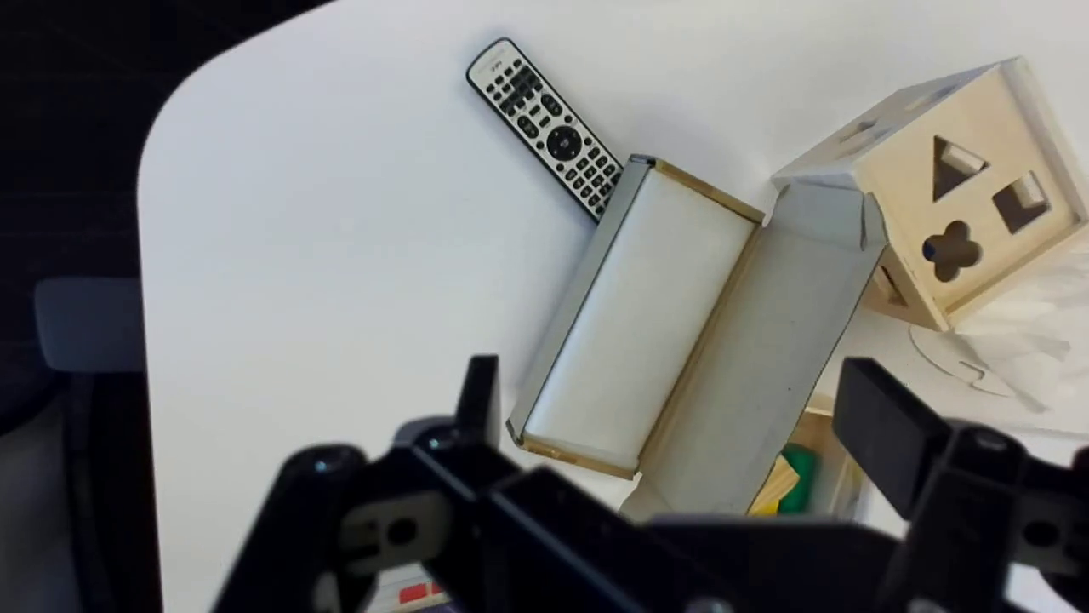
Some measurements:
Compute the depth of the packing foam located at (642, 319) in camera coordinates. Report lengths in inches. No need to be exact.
About 21 in

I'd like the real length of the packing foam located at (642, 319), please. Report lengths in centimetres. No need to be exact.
About 25 cm

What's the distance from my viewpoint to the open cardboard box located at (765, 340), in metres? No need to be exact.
About 0.50 m

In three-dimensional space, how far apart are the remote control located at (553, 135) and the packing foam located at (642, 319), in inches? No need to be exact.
About 7 in

